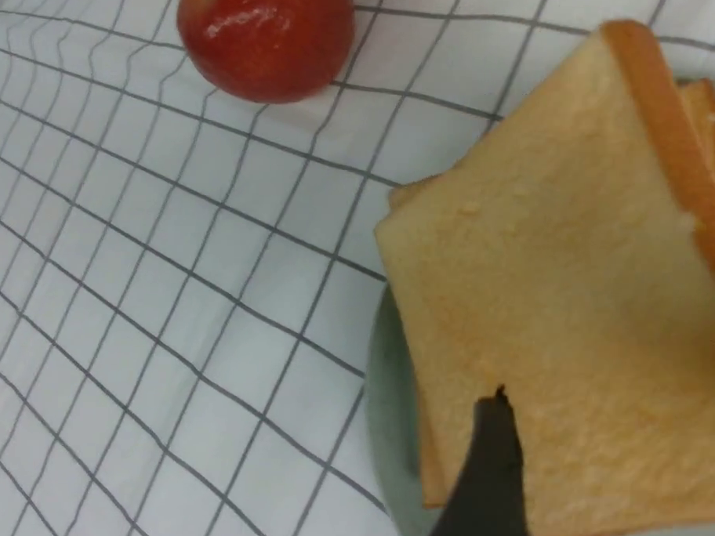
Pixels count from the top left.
Compute the depth of pixel [564, 115] in camera coordinates.
The camera is 18.9 centimetres from pixel [564, 115].
Is pixel [23, 454] at less than 30 centimetres from the camera?
No
Estimate depth: pixel [255, 95].
Around 33.5 centimetres.
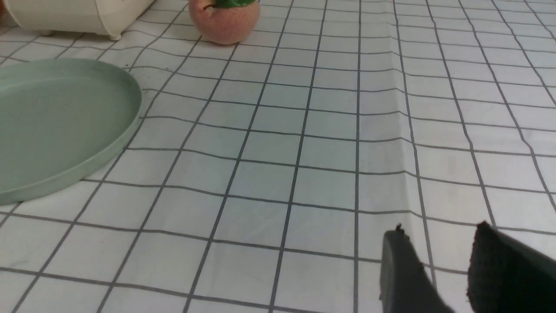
Compute the depth of pixel [8, 161] in camera coordinates.
The camera is 30.9 centimetres from pixel [8, 161].
Is pixel [364, 241] at less than 42 centimetres from the camera?
Yes
Estimate depth: pixel [530, 89].
Around 39.2 centimetres.
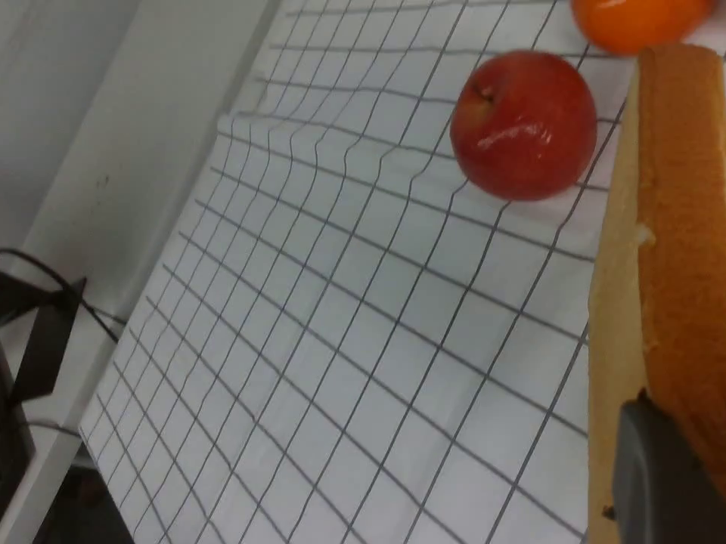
Compute the depth of pixel [268, 267] in camera coordinates.
The camera is 62.2 centimetres from pixel [268, 267].
Is pixel [267, 44] at less than 100 centimetres from the camera?
Yes
Estimate depth: pixel [61, 177].
Around 143.8 centimetres.
